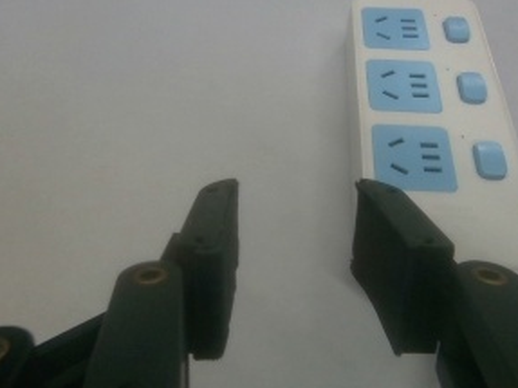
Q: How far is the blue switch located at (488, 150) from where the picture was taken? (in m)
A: Somewhere near 0.168 meters.
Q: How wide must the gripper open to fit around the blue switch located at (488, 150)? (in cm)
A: Somewhere near 1.2 centimeters.
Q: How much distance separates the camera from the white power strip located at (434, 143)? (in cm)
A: Depth: 17.2 centimeters.
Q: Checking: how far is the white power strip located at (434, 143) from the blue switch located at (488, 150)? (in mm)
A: approx 22 millimeters
